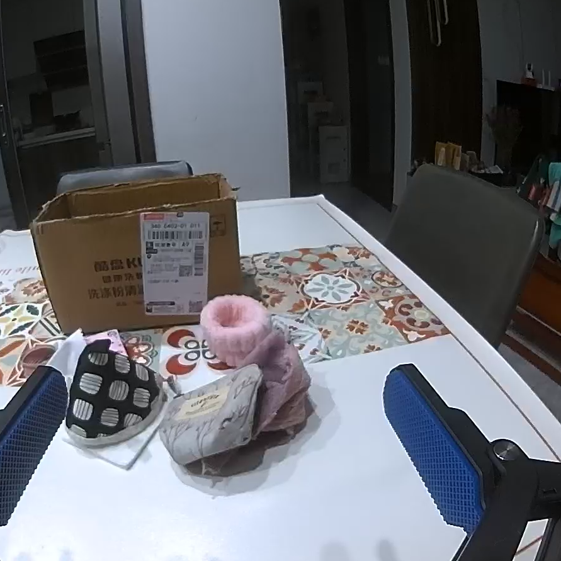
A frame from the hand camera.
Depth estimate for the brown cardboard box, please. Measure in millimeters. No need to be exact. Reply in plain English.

That's 398mm.

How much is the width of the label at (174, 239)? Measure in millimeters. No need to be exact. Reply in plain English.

roughly 71mm

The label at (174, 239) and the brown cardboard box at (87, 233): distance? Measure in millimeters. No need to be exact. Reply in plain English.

They're about 95mm apart.

